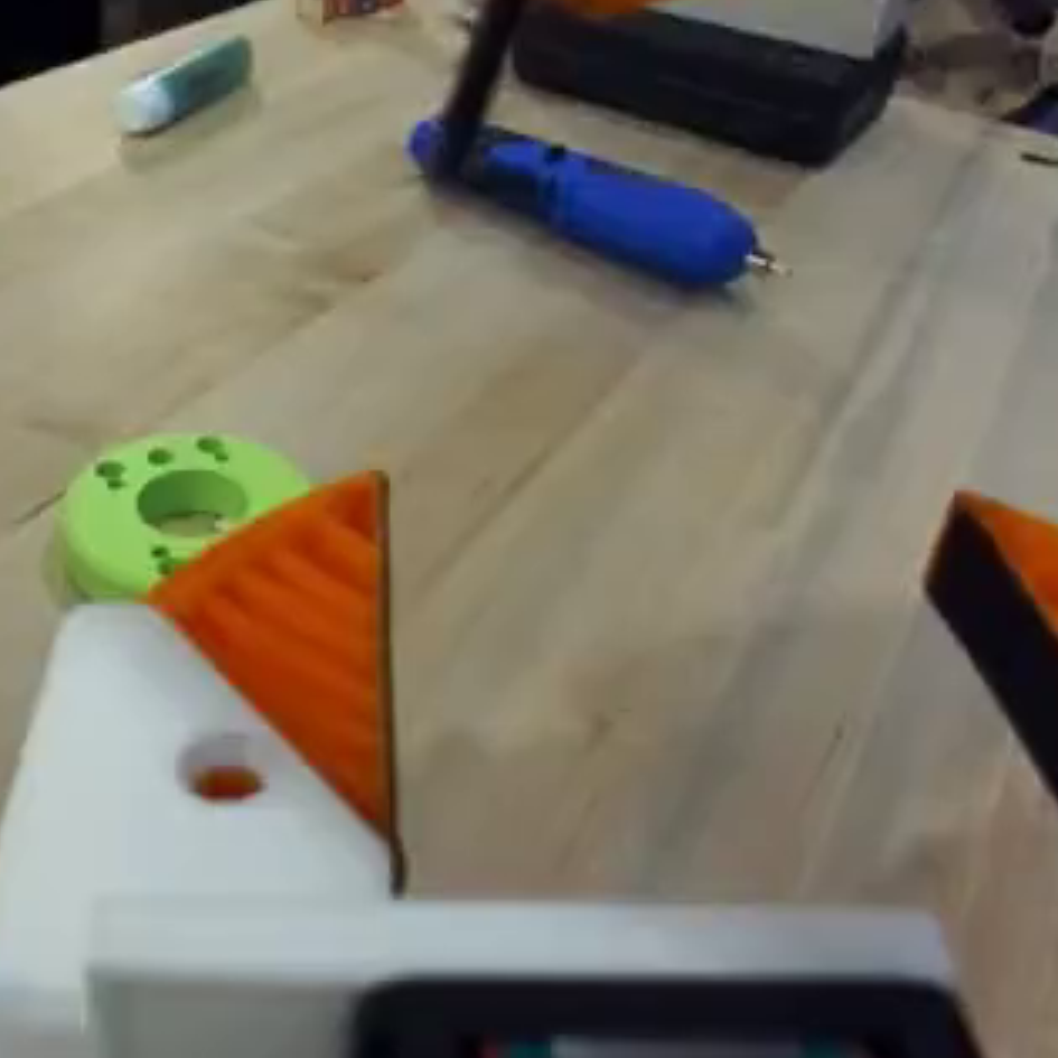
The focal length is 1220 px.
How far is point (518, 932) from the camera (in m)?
0.100
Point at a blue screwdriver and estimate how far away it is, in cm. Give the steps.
Position in the image: (639, 219)
Edges: (601, 255), (629, 169)
Apparent span = √((629 - 601)² + (255 - 169)²) = 90 px
Real span ≈ 4.6 cm
Depth = focal length · real span / apparent span = 1220 · 4.6 / 90 = 62.4 cm
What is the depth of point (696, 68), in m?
0.780
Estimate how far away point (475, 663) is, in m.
0.399
